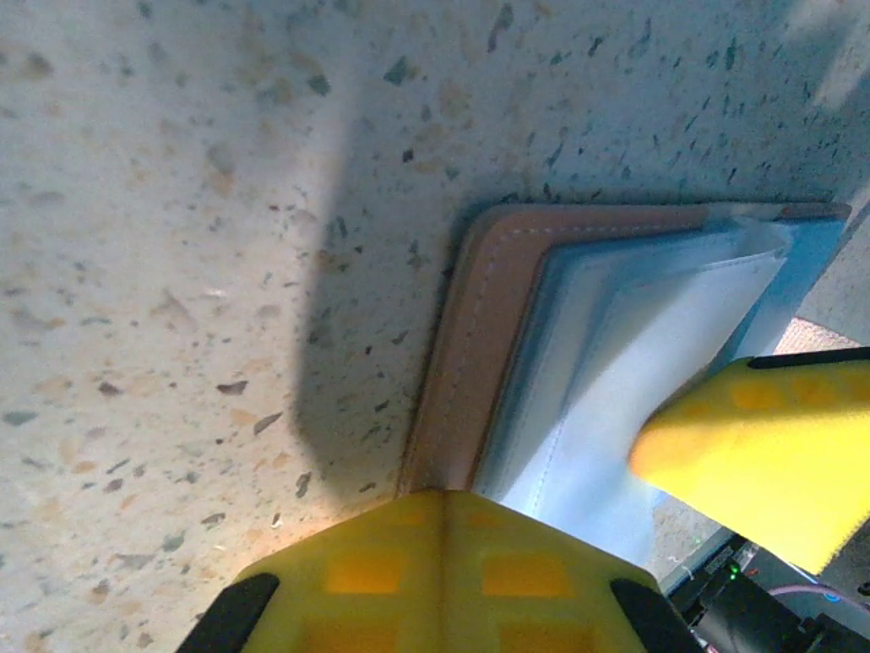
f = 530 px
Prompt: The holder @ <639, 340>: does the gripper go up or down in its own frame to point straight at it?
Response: Shift up.

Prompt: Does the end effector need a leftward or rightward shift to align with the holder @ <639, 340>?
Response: From what I can see, right.

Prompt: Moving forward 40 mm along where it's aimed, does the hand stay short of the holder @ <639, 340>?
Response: No.

